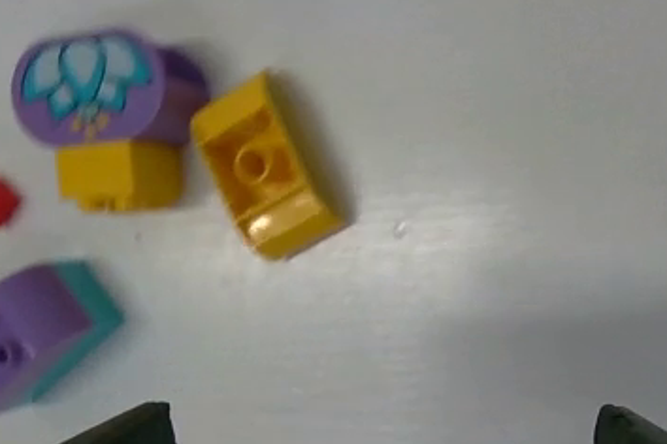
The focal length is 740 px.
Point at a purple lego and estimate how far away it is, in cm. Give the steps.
Location: (98, 85)
Edges: (12, 88), (206, 85)
Size in the image = sqrt((206 - 12)^2 + (88 - 85)^2) = 194 px
Actual size: about 6.9 cm
Distance from the camera = focal length * actual size / size in the image = 740 * 6.9 / 194 = 26.3 cm
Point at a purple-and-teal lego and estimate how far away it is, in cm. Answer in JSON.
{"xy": [44, 317], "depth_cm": 27.2}
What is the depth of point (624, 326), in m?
0.254
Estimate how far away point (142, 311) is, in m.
0.299
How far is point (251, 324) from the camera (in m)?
0.288
